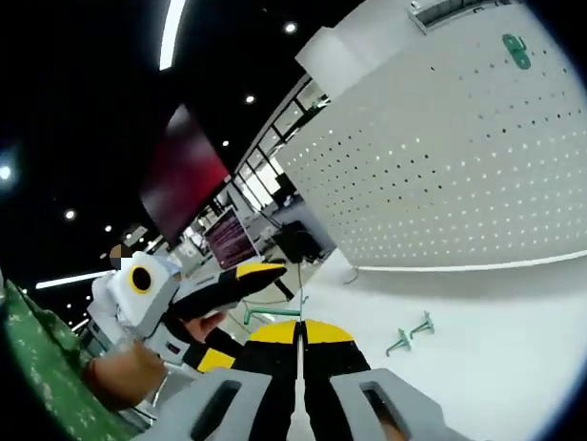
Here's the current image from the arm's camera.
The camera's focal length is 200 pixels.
<question>Estimate the distance between the camera and the spot at pixel x=236, y=369. Answer in a sentence.</question>
<answer>From the lens, the spot at pixel x=236, y=369 is about 5.6 cm away.</answer>
<question>Could you work out the distance between the big white wall seen at x=450, y=154 and the spot at pixel x=315, y=116? Answer in a sentence.</question>
<answer>Taking depth into account, the big white wall seen at x=450, y=154 and the spot at pixel x=315, y=116 are 23.0 cm apart.</answer>
<question>depth from camera for the big white wall seen at x=450, y=154
Answer in a sentence.</question>
<answer>The camera sees the big white wall seen at x=450, y=154 at a depth of 19.9 cm.</answer>
<question>If I'm looking through this camera, how far away is the spot at pixel x=315, y=116? Answer in a sentence.</question>
<answer>The camera sees the spot at pixel x=315, y=116 at a depth of 32.3 cm.</answer>
<question>What's the z-distance of the spot at pixel x=374, y=63 from the camera? Answer in a sentence.</question>
<answer>The spot at pixel x=374, y=63 has a depth from the camera of 181.3 cm.</answer>
